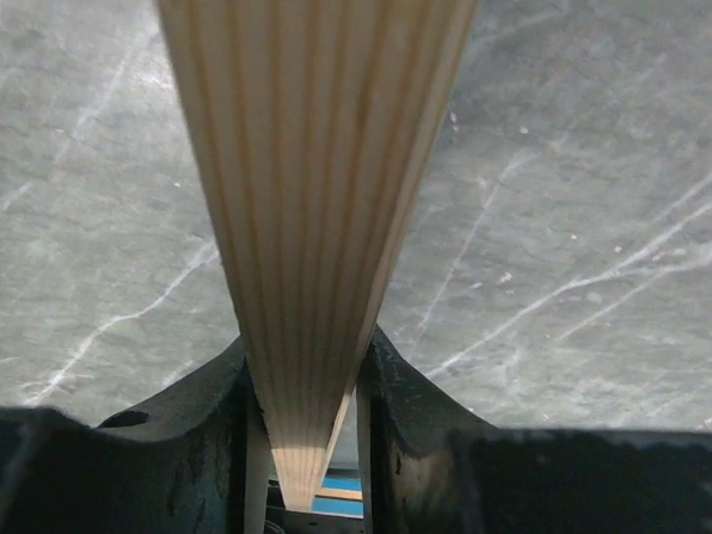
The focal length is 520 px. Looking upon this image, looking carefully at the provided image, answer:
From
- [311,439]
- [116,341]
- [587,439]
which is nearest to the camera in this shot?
[587,439]

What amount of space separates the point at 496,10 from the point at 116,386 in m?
0.25

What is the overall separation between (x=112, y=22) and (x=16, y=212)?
0.09 metres

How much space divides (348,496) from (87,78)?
0.30 m

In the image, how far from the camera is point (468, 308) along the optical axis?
0.24m

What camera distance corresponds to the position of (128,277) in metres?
0.22

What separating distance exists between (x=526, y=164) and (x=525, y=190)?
1.2 cm

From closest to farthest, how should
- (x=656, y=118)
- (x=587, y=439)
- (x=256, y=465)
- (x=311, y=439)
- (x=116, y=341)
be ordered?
1. (x=587, y=439)
2. (x=256, y=465)
3. (x=311, y=439)
4. (x=656, y=118)
5. (x=116, y=341)

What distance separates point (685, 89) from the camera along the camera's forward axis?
180mm

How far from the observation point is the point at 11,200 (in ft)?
0.63

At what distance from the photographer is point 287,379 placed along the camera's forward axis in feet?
0.33

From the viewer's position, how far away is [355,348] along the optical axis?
0.307 ft

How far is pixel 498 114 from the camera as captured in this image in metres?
0.18

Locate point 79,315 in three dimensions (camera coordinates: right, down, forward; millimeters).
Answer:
(-128, 23, 233)

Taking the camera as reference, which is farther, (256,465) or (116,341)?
(116,341)

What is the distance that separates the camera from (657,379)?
0.29 meters

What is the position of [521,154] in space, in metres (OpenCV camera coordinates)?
(0.061, -0.042, 0.193)

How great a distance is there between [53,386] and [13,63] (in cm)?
17.4

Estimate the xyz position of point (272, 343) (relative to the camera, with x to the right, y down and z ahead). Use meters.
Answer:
(-0.014, 0.013, 0.089)

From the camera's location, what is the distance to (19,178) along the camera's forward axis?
18.6 centimetres

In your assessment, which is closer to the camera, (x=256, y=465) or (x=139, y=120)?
(x=256, y=465)

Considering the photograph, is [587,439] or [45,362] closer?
[587,439]

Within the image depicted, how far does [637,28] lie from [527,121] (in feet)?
0.14
